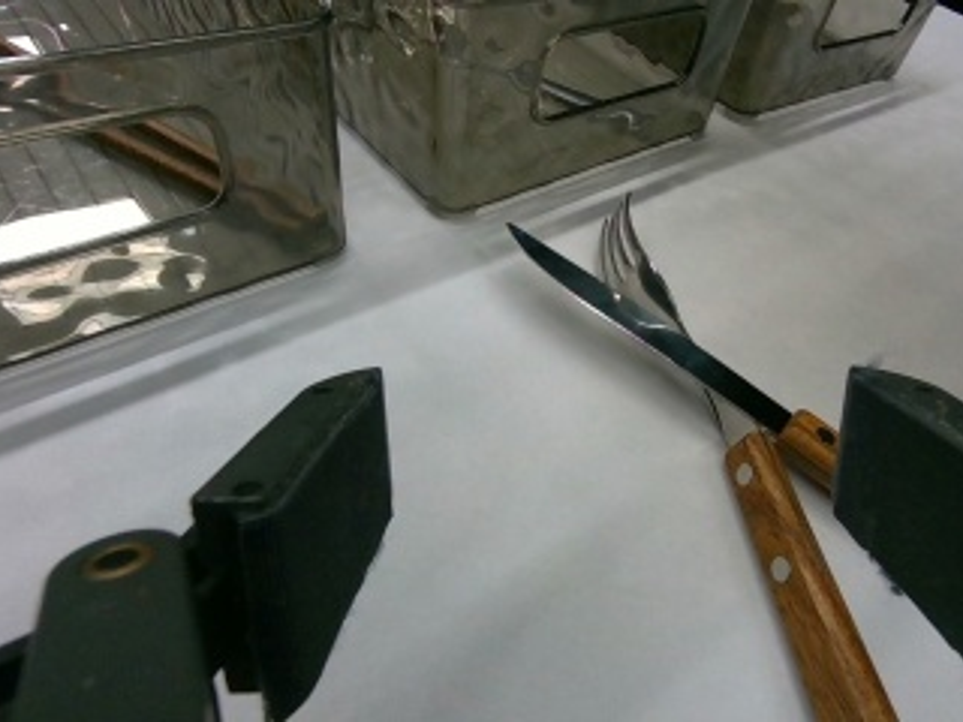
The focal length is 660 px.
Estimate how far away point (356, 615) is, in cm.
14.2
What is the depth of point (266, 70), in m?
0.16
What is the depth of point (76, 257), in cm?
15.8
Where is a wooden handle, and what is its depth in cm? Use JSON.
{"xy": [841, 675], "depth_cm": 13.7}
